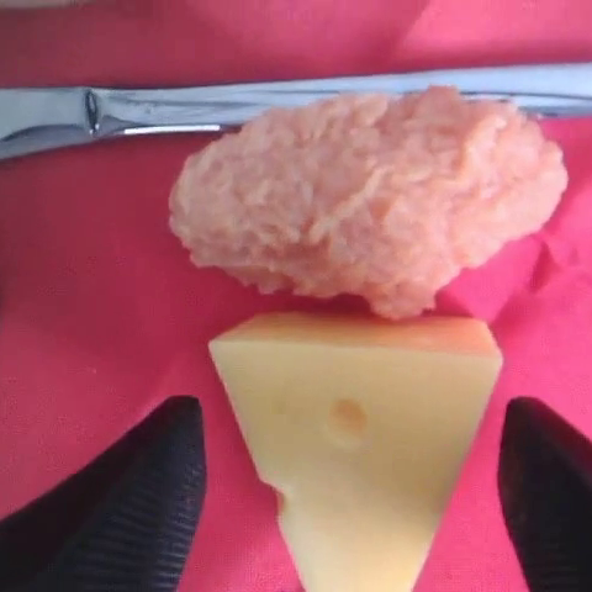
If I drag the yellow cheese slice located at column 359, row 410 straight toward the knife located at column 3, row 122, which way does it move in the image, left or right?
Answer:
Left
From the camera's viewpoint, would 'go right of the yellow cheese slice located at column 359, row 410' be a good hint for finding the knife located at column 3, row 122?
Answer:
No
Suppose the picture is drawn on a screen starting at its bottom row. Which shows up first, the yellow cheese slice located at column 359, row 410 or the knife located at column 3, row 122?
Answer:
The yellow cheese slice
